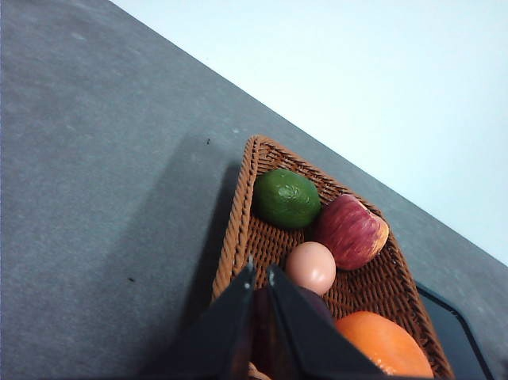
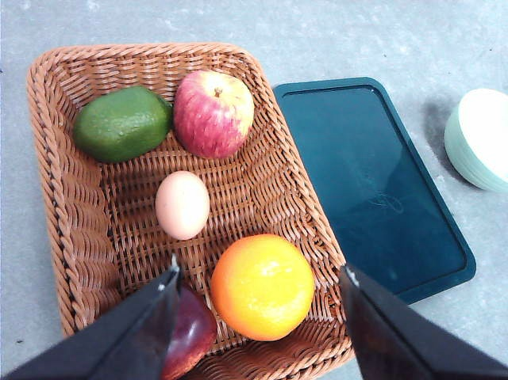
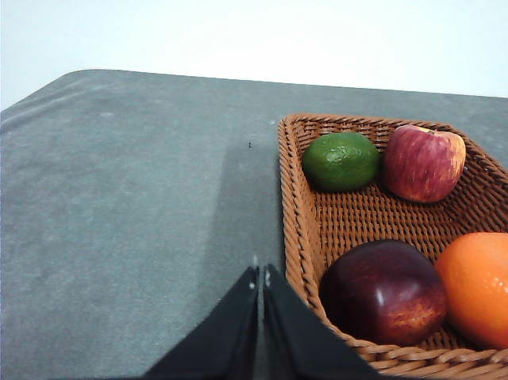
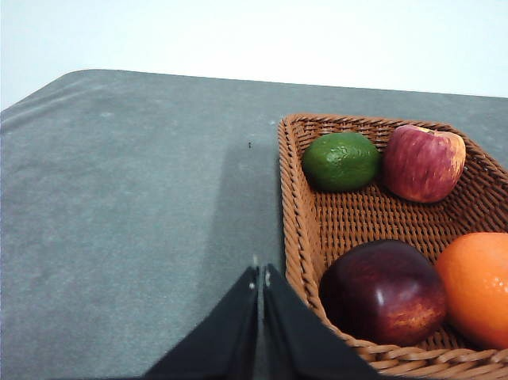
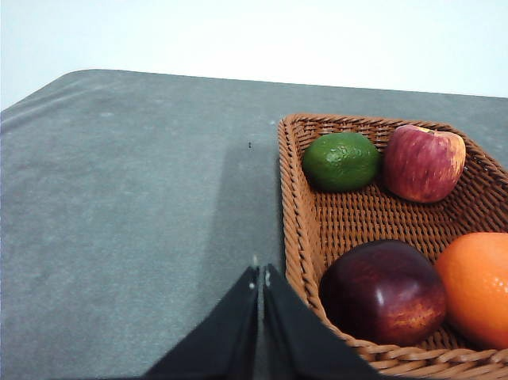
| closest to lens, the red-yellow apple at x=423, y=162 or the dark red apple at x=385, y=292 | dark red apple |
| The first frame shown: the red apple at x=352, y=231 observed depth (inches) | 13.8 |
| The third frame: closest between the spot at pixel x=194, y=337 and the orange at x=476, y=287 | spot at pixel x=194, y=337 |
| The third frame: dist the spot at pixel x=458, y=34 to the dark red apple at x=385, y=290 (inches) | 26.3 |
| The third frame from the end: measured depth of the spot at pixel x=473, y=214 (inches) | 12.6 |
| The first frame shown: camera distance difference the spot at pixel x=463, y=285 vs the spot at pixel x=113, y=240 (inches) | 14.1 |
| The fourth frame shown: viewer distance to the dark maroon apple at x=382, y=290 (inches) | 7.5 |
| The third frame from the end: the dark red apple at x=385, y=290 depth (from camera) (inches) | 7.5 |
